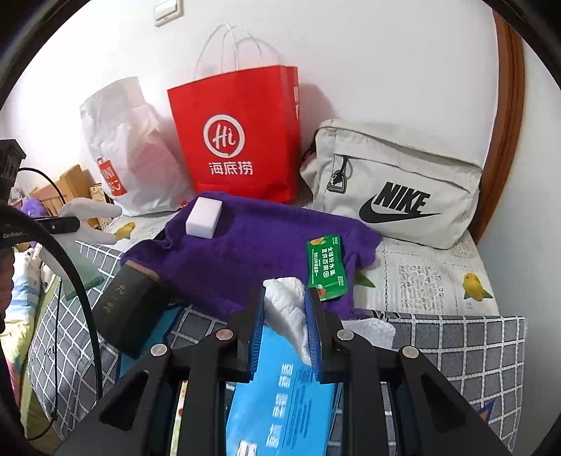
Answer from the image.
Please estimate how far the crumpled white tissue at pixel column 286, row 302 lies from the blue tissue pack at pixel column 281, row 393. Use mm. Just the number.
101
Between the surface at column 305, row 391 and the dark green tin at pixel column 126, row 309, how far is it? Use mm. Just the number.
227
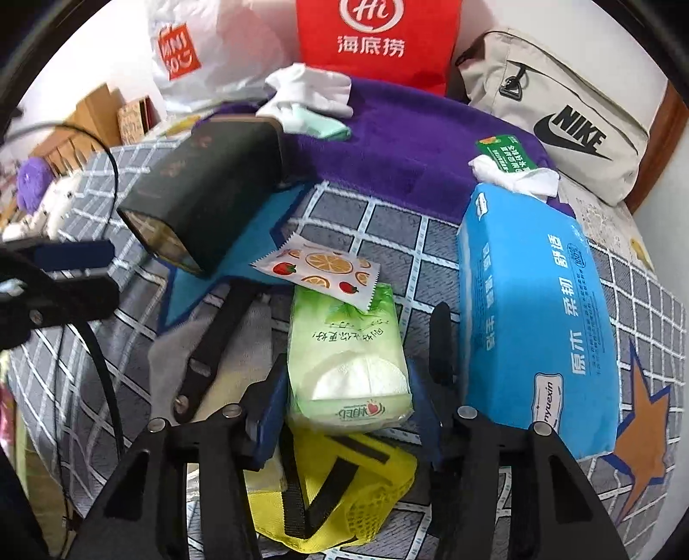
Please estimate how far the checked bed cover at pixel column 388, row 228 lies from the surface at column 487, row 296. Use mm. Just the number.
98
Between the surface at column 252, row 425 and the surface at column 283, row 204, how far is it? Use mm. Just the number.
172
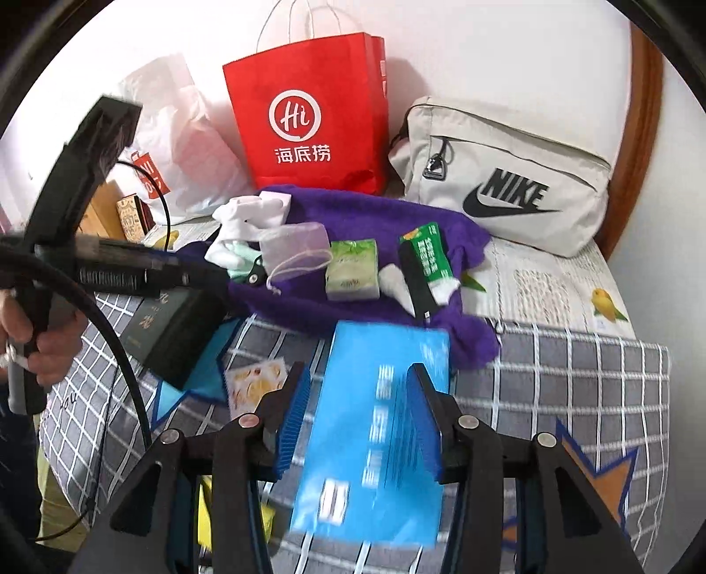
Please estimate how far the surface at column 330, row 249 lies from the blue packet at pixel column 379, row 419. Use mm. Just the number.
205
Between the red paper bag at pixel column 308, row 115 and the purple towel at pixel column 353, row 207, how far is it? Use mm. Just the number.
156
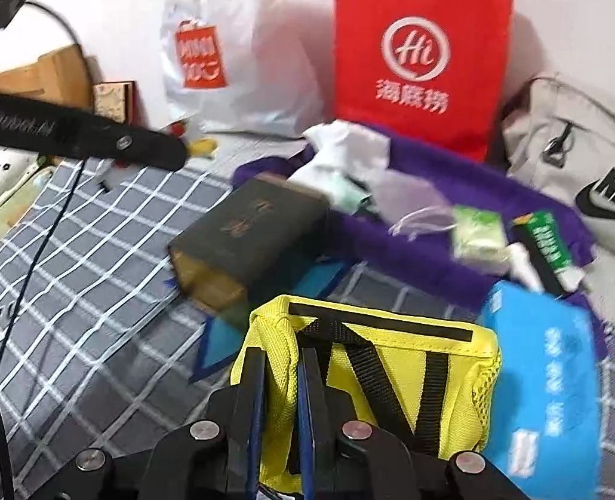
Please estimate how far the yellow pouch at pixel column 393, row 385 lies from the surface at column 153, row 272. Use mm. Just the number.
260
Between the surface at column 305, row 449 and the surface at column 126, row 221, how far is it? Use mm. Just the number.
365
